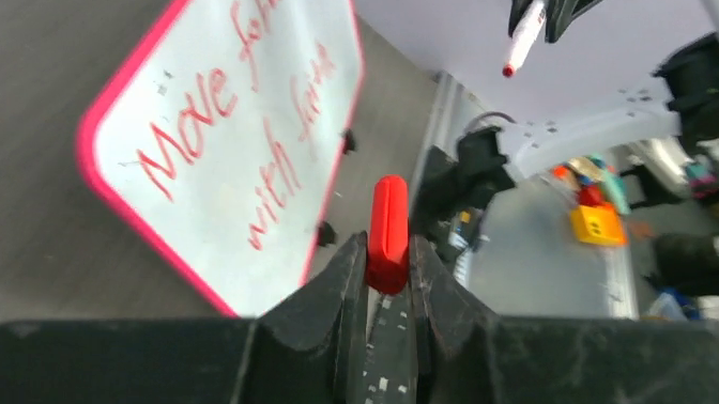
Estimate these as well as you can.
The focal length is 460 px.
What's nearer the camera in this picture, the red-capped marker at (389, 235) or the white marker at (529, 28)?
The red-capped marker.
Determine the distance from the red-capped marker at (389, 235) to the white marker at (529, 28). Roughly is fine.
12cm.
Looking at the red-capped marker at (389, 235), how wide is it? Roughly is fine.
1cm.
